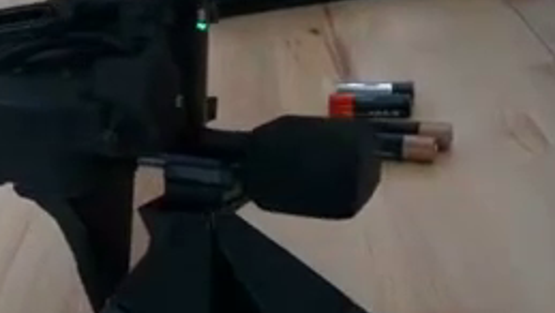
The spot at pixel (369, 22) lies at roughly 58cm from the camera.
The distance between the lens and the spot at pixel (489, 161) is 40cm.
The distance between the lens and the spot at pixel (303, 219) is 38cm.
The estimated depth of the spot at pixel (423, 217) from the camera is 37cm.
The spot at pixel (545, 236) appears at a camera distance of 35cm.
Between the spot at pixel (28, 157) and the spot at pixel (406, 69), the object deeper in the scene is the spot at pixel (406, 69).
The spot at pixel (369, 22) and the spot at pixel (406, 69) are 9cm apart.
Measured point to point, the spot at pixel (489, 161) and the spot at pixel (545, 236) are 6cm apart.
